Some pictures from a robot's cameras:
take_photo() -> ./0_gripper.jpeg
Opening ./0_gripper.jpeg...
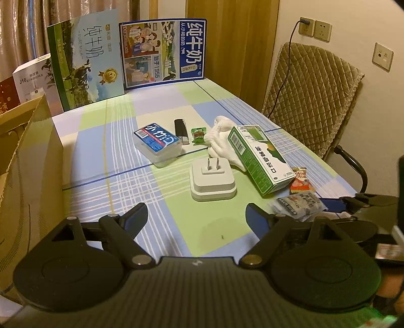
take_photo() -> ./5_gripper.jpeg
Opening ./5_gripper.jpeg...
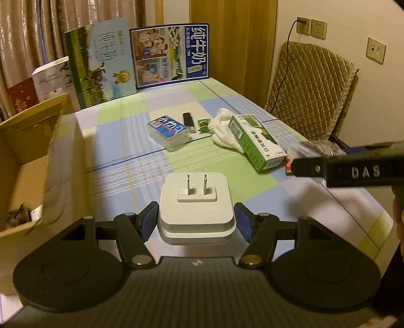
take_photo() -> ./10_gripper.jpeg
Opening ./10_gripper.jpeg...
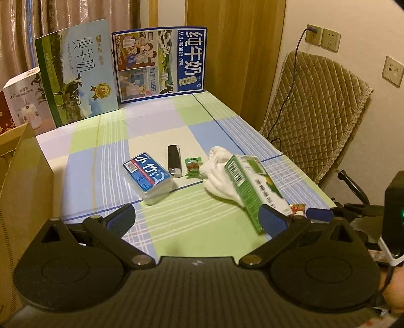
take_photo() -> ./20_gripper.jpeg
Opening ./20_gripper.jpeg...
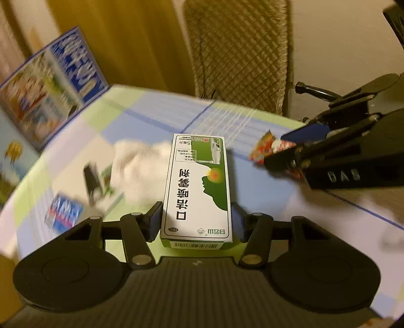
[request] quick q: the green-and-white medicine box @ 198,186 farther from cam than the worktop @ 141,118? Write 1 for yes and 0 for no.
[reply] 0
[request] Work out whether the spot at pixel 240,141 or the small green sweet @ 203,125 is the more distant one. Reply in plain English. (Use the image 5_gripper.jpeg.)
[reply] The small green sweet @ 203,125, I'd say.
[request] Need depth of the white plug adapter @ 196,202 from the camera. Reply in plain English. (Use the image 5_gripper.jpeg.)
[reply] It's 0.137 m away.
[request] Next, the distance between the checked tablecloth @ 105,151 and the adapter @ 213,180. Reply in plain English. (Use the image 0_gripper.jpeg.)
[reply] Somewhere around 0.216 m.
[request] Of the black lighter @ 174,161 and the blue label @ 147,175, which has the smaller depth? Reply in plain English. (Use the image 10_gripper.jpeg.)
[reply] The blue label sits closer.
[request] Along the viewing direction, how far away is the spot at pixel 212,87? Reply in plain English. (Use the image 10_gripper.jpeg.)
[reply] Close to 0.742 m.
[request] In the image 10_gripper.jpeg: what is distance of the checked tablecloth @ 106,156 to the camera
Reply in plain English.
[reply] Roughly 0.360 m from the viewpoint.
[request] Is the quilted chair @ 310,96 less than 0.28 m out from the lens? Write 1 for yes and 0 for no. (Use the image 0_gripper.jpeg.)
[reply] 0
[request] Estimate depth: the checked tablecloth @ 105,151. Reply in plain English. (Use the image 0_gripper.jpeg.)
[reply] Looks like 0.332 m.
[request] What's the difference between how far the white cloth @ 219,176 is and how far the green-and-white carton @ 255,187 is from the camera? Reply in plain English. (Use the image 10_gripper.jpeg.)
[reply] Just about 0.041 m.
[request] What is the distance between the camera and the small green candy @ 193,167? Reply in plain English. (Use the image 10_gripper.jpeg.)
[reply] It's 0.331 m away.
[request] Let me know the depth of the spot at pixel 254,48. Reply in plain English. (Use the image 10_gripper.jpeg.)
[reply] That's 0.710 m.
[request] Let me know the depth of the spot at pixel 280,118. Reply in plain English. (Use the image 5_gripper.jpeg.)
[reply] Approximately 0.914 m.
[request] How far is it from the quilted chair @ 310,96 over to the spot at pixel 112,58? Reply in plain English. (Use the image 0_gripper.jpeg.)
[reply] Around 0.768 m, point to point.
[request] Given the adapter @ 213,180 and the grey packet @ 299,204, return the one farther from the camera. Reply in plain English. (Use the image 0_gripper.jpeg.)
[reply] the adapter
